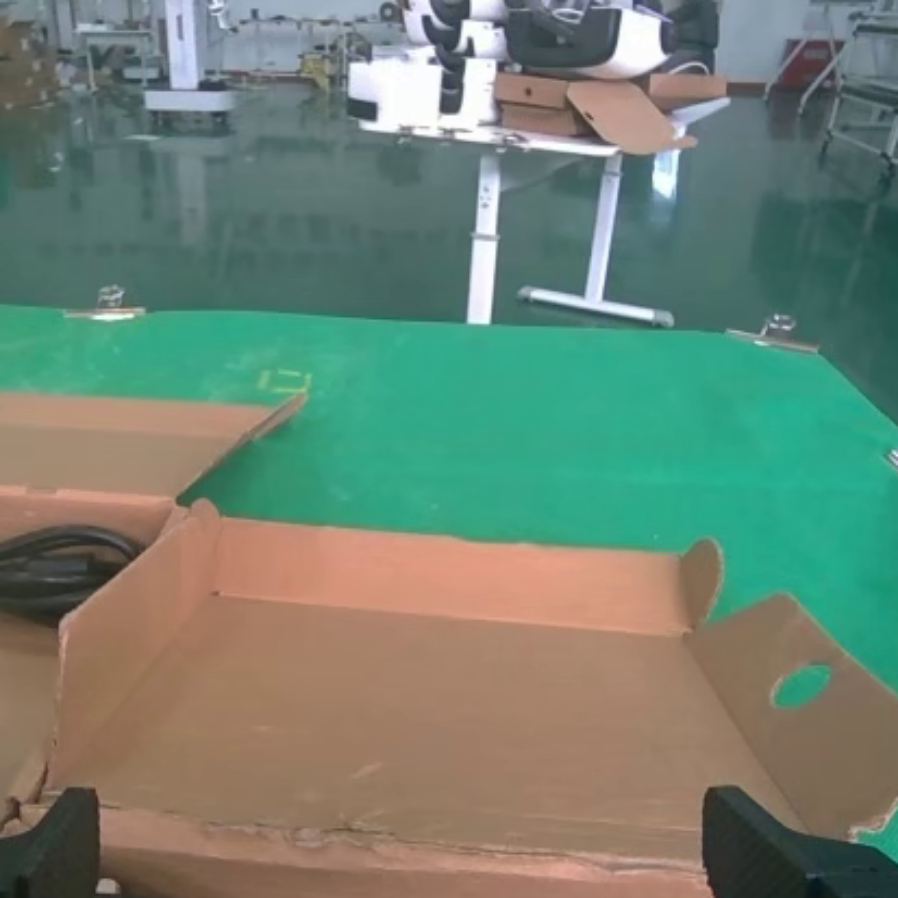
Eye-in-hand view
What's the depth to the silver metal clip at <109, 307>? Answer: 80.7 cm.
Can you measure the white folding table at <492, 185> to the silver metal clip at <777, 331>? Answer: 115.2 cm.
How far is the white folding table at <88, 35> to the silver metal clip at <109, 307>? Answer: 504.9 cm.
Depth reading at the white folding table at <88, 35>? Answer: 502.4 cm.
